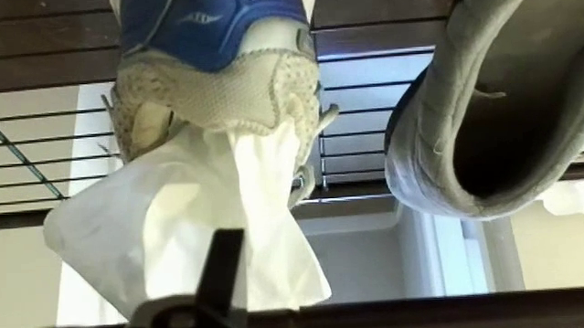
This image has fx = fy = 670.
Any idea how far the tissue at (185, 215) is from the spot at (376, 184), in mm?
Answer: About 304 mm
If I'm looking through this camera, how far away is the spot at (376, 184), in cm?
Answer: About 53.4 cm
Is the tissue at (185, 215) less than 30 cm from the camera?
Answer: Yes
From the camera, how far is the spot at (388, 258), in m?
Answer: About 2.478 m
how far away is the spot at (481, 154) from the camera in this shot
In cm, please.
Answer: About 37.7 cm
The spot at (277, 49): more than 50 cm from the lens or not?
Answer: No
